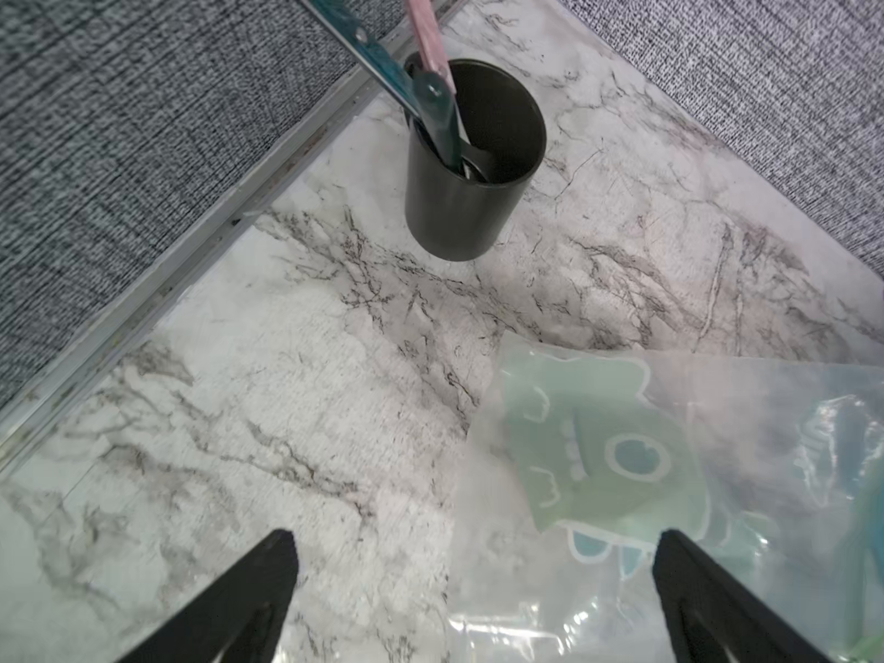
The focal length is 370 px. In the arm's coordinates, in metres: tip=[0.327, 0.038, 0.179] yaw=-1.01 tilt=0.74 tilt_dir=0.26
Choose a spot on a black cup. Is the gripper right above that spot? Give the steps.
Black cup: at (460, 212)
Spot straight below the gripper: (404, 475)
Gap right in the picture ~ 0.023 m
Gap up in the picture ~ 0.153 m
Picture right, in the arm's axes = (cos(yaw), sin(yaw)) = (cos(-1.01), sin(-1.01)) = (0.532, -0.847)
Picture up, in the arm's axes = (-sin(yaw), cos(yaw)) = (0.847, 0.532)
Move = gap right * picture right + gap up * picture up = 0.023 * (0.532, -0.847) + 0.153 * (0.847, 0.532) = (0.142, 0.062) m
Goal = tip + move = (0.327, 0.038) + (0.142, 0.062) = (0.469, 0.100) m
Length of the move = sqrt(0.142**2 + 0.062**2) = 0.155 m
Lined up (within 0.02 m)? 0.155 >= 0.02, so no
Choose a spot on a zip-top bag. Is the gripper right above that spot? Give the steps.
Zip-top bag: at (730, 459)
Spot straight below the gripper: (404, 475)
Gap right in the picture ~ 0.274 m
Gap up in the picture ~ 0.004 m
Picture right, in the arm's axes = (cos(yaw), sin(yaw)) = (cos(-1.01), sin(-1.01)) = (0.532, -0.847)
Picture up, in the arm's axes = (-sin(yaw), cos(yaw)) = (0.847, 0.532)
Move = gap right * picture right + gap up * picture up = 0.274 * (0.532, -0.847) + 0.004 * (0.847, 0.532) = (0.149, -0.230) m
Goal = tip + move = (0.327, 0.038) + (0.149, -0.230) = (0.476, -0.192) m
Length of the move = sqrt(0.149**2 + (-0.230)**2) = 0.274 m
Lined up (within 0.02 m)? 0.274 >= 0.02, so no
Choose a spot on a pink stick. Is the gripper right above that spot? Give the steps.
Pink stick: at (430, 34)
Spot straight below the gripper: (404, 475)
Gap right in the picture ~ -0.005 m (measured in the arm's xy plane; from this camera angle, the point appears right of the landing spot)
Gap up in the picture ~ 0.222 m
Picture right, in the arm's axes = (cos(yaw), sin(yaw)) = (cos(-1.01), sin(-1.01)) = (0.532, -0.847)
Picture up, in the arm's axes = (-sin(yaw), cos(yaw)) = (0.847, 0.532)
Move = gap right * picture right + gap up * picture up = -0.005 * (0.532, -0.847) + 0.222 * (0.847, 0.532) = (0.185, 0.122) m
Goal = tip + move = (0.327, 0.038) + (0.185, 0.122) = (0.512, 0.160) m
Length of the move = sqrt(0.185**2 + 0.122**2) = 0.222 m
Lined up (within 0.02 m)? 0.222 >= 0.02, so no
